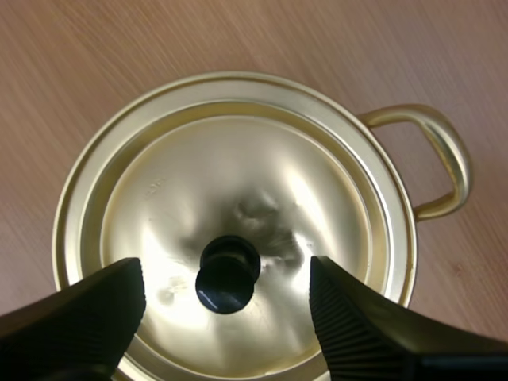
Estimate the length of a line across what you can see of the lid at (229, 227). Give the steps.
Actual span ≈ 16.9 cm
Edge pixels: (55, 227), (413, 227)
Span in the image = 413 - 55 = 358 px
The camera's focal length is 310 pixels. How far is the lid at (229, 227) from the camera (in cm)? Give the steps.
Distance from the camera = focal length · actual span / span in the image = 310 · 16.9 / 358 = 14.6 cm
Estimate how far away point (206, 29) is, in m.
0.20
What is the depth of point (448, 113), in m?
0.21
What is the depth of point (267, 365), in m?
0.16
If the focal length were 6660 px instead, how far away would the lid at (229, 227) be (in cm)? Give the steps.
Distance from the camera = focal length · actual span / span in the image = 6660 · 16.9 / 358 = 314.4 cm
